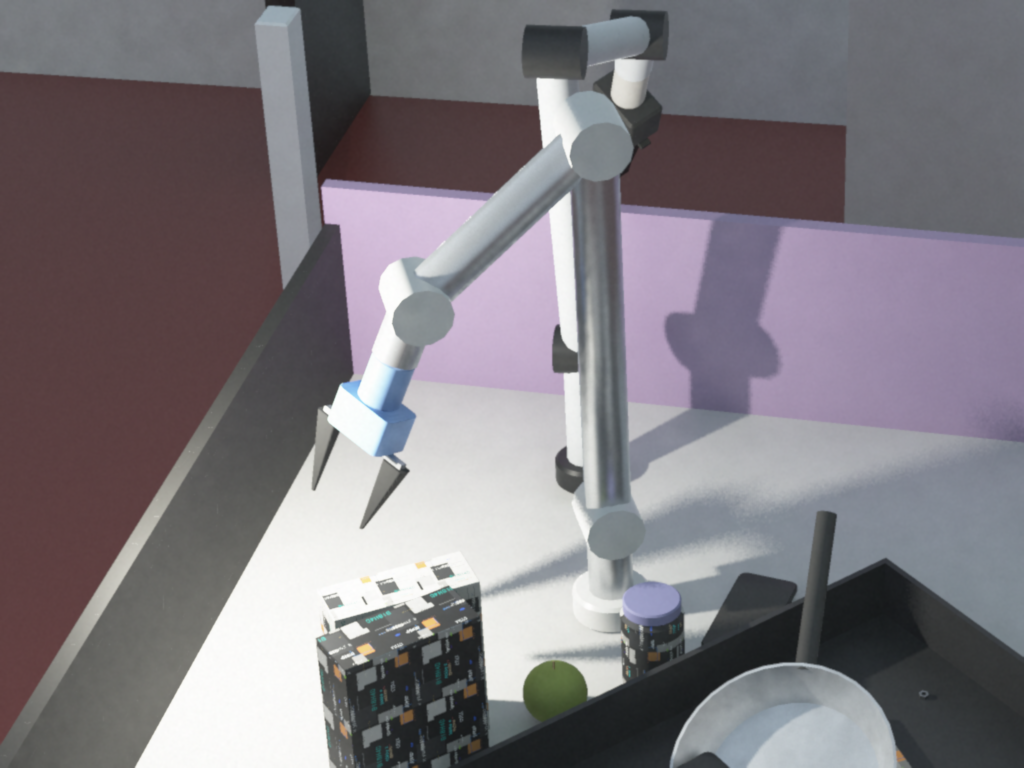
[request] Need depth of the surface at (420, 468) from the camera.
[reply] 3.45 m
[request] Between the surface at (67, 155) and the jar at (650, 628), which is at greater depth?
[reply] the surface at (67, 155)
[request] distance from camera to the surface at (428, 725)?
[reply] 2.88 m
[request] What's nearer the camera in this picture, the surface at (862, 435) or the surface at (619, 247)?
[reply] the surface at (619, 247)
